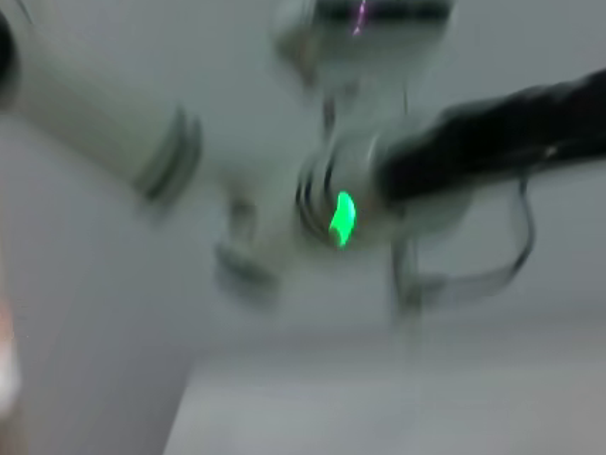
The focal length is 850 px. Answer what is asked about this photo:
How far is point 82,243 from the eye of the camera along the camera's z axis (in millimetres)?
780

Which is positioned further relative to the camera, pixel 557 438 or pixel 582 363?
pixel 582 363

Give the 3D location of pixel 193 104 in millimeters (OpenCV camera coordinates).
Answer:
(-96, -108, 748)

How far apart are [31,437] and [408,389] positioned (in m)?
0.36

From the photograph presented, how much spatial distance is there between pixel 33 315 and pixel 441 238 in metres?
0.38

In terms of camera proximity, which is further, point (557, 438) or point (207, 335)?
point (207, 335)

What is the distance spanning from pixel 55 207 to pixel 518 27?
438 mm

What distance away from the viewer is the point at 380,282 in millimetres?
796

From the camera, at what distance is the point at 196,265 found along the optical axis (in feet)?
2.58

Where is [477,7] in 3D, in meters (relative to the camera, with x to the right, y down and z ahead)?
(0.150, -0.189, 0.730)

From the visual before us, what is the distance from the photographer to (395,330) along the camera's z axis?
2.653ft

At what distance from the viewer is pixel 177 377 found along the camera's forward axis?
2.667 ft

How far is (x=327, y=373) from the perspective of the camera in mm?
805

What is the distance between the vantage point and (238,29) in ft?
2.40

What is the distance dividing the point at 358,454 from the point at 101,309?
11.17 inches

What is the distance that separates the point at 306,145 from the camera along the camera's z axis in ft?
2.49

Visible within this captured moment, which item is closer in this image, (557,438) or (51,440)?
(557,438)

